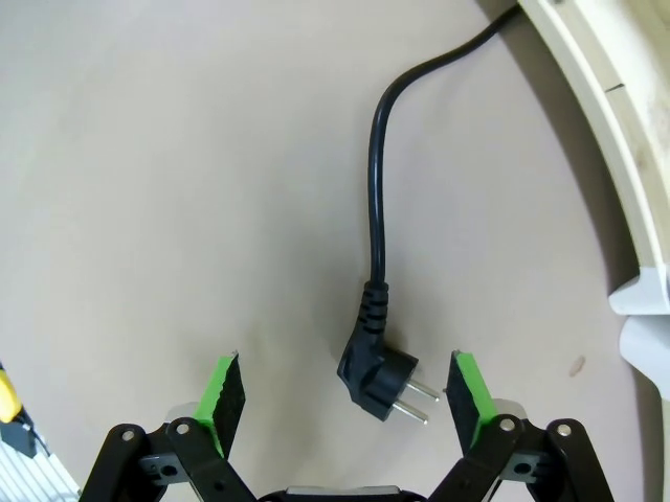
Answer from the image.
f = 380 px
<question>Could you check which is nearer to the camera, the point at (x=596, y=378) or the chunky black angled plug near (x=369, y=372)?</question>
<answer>Should be the chunky black angled plug near (x=369, y=372).</answer>
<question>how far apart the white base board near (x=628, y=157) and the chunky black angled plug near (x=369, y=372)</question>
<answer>They're about 6.9 in apart.</answer>
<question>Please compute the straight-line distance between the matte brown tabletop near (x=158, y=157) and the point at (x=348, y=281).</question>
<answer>Just about 4.9 in.</answer>
